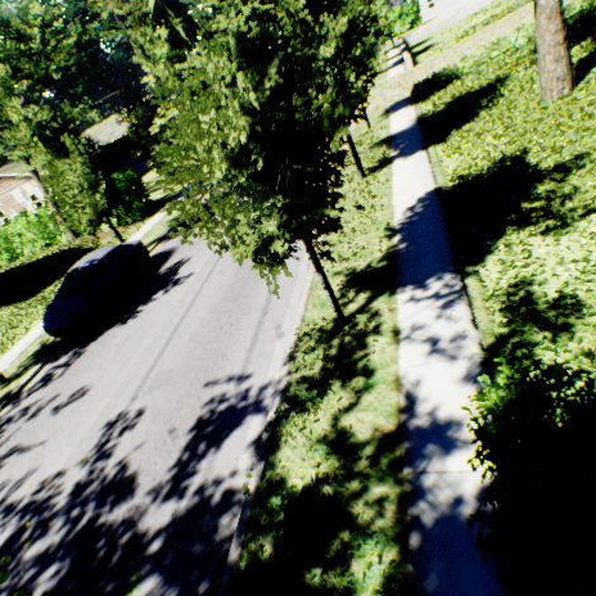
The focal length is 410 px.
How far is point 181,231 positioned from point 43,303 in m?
15.3

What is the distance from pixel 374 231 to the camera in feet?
34.5

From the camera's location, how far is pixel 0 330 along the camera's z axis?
17217 mm

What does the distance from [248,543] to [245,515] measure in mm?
369

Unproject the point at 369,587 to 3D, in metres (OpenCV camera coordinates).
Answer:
(0.68, 2.83, 4.21)

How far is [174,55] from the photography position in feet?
17.7

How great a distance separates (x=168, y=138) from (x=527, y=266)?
19617mm

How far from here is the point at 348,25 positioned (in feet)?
37.3

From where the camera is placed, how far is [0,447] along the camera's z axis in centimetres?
924

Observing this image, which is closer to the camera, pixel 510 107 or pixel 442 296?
pixel 442 296

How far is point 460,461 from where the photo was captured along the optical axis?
492 centimetres

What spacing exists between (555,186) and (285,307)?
19.7 ft

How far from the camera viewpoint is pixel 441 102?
1804 cm

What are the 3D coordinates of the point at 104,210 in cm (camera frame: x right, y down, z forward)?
(-803, -366, 1628)

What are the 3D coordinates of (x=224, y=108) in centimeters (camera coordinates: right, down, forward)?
(-97, -247, 520)

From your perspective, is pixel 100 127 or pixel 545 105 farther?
pixel 100 127

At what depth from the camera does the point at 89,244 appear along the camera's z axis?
2415 centimetres

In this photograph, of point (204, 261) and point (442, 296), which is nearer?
point (442, 296)

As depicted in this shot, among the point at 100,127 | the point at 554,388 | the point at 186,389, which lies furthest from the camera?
the point at 100,127

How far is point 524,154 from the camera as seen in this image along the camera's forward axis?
10.5 m

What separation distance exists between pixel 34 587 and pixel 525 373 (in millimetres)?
7027

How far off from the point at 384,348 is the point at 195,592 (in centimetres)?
424

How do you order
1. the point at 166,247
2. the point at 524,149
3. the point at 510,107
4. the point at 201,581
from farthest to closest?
the point at 166,247 > the point at 510,107 > the point at 524,149 > the point at 201,581
